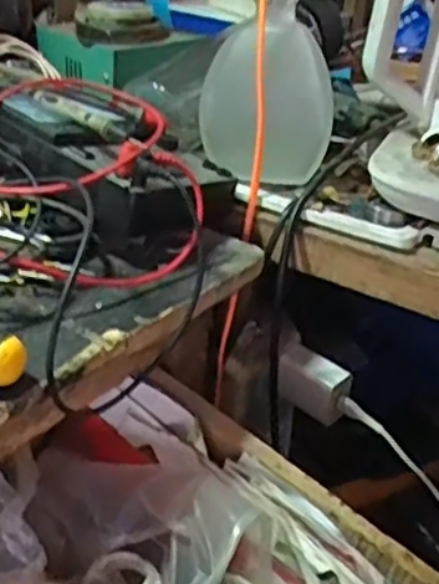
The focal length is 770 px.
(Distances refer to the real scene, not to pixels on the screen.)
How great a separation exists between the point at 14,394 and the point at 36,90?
24.9cm

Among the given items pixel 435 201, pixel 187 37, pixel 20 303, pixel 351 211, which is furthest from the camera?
pixel 187 37

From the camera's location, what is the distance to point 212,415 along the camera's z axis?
0.487 m

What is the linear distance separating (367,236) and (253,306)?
0.129m

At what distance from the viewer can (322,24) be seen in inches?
24.95

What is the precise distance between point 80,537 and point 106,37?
0.384 meters

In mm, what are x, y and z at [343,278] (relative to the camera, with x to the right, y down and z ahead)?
(82, -9, 515)

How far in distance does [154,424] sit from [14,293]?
0.127 metres

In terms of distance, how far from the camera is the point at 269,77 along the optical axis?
554 millimetres

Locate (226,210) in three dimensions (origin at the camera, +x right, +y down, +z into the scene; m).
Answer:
(0.005, -0.056, 0.529)

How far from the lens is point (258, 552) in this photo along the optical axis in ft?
1.519

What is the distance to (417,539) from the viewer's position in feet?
2.510

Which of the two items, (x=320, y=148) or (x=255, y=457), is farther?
(x=320, y=148)

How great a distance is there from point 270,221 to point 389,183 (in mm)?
85

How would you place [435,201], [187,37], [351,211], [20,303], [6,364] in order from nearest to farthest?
[6,364] < [20,303] < [435,201] < [351,211] < [187,37]

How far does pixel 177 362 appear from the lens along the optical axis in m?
0.519

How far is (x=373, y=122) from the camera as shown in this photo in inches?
24.58

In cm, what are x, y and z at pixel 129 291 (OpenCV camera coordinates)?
(-5.2, 0.0, 44.4)

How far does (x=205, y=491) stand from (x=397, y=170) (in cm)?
23.4

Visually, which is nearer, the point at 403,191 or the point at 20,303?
the point at 20,303

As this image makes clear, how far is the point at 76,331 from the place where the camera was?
414 mm

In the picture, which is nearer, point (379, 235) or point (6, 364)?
point (6, 364)

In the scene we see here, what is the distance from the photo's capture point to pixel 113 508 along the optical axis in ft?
1.520
